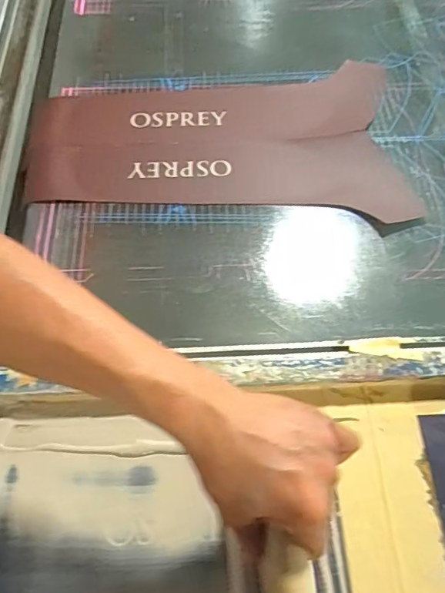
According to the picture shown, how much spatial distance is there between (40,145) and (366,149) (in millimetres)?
428

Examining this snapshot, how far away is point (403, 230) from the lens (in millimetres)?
544

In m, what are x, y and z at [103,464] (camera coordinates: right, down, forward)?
(-0.109, 0.153, 0.414)

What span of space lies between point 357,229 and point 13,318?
1.353ft

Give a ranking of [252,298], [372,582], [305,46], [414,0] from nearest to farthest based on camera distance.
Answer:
[372,582] → [252,298] → [305,46] → [414,0]

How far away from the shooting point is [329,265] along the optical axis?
20.44 inches

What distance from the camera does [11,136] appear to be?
2.040 ft

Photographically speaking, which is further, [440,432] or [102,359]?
[440,432]

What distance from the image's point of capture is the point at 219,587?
14.70 inches

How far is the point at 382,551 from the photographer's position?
0.386m

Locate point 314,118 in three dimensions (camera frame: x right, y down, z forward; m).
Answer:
(0.126, -0.244, 0.622)

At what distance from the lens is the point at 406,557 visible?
0.385m

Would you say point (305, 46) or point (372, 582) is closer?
point (372, 582)

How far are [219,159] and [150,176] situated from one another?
9.3cm

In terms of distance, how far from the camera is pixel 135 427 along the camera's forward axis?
429 mm

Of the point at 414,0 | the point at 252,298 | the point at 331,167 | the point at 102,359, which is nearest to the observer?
the point at 102,359

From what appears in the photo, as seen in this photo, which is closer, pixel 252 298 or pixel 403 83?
pixel 252 298

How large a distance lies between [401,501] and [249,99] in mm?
542

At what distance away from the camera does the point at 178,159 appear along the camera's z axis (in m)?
0.585

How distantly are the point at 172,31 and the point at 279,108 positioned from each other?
24.8 centimetres

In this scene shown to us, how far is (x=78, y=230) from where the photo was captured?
0.535m

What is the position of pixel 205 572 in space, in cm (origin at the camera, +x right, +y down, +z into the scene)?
(-1.4, 23.0, 37.8)

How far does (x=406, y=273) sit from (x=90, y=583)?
0.438 metres
